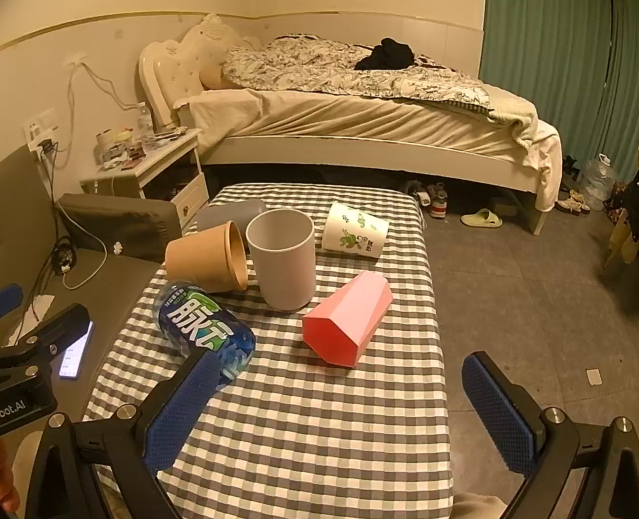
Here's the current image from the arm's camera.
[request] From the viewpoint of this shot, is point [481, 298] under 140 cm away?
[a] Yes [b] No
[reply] a
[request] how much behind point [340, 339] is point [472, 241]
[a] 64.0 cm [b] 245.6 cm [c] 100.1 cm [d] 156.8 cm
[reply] c
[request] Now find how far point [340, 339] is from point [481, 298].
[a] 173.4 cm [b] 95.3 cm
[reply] b
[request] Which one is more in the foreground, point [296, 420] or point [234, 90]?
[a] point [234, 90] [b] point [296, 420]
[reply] b
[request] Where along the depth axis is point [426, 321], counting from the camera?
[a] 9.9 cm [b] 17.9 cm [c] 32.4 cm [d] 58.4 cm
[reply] c
